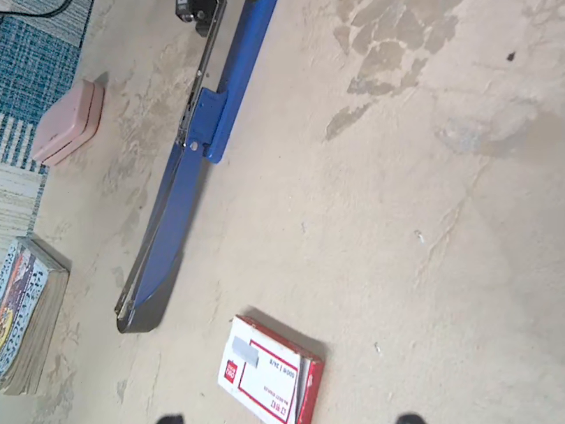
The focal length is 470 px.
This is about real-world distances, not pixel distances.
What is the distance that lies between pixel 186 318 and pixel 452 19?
25.6 centimetres

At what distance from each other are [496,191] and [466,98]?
0.045 metres

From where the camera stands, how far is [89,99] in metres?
0.576

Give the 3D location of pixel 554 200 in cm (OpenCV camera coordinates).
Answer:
(10.5, -0.5, 18.0)

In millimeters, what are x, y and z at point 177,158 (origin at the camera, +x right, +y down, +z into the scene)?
(-81, -39, 362)

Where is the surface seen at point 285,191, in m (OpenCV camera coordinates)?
(0.002, -0.013, 0.297)

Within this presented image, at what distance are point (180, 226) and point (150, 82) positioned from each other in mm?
201

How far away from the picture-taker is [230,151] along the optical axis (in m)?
0.354

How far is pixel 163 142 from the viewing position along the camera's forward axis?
44.3 cm

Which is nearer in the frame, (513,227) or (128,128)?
(513,227)

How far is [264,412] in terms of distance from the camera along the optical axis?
25.7 cm

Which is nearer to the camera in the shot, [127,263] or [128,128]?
[127,263]

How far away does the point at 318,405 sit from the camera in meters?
0.245

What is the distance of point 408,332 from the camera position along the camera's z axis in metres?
0.216

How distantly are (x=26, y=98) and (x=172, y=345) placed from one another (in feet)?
1.865

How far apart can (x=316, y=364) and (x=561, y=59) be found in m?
0.172

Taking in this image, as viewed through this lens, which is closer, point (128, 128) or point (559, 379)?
point (559, 379)

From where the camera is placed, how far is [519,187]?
0.628 ft

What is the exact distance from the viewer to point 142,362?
38.4cm

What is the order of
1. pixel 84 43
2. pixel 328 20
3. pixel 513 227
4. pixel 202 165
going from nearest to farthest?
pixel 513 227 < pixel 328 20 < pixel 202 165 < pixel 84 43

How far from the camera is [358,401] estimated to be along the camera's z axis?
22.8cm

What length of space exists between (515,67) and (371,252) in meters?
0.105

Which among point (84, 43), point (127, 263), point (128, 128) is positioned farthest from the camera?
point (84, 43)
